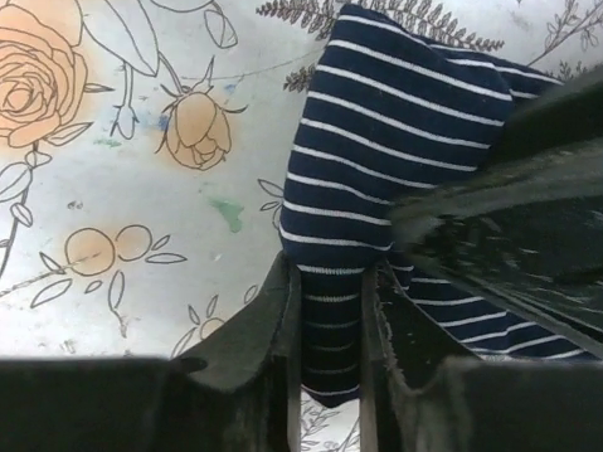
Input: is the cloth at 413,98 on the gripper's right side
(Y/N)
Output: Y
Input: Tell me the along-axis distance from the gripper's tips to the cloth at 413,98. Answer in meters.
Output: 0.026
